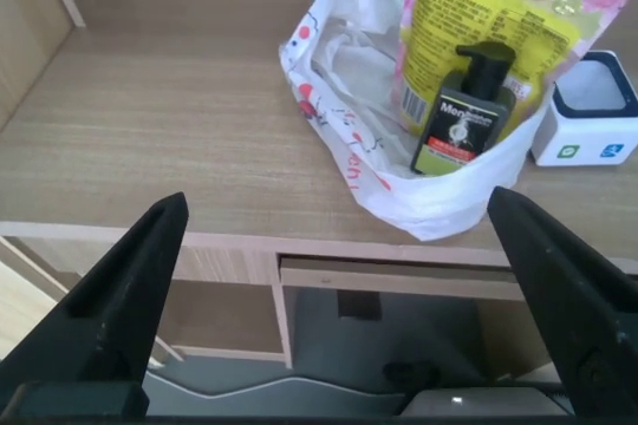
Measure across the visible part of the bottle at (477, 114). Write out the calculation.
True size ≈ 6.2 cm
Opposite edges: (435, 97), (504, 126)
Size in pixels = √((504 − 435)² + (126 − 97)²) = 75 px
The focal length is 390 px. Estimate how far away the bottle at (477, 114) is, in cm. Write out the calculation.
Depth = focal length × true size / size in pixels = 390 × 6.2 / 75 = 32.2 cm
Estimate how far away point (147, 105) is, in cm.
45.7
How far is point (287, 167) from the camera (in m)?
0.409
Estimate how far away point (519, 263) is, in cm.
11.1
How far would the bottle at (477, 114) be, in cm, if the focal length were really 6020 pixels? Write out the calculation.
Depth = focal length × true size / size in pixels = 6020 × 6.2 / 75 = 497.7 cm
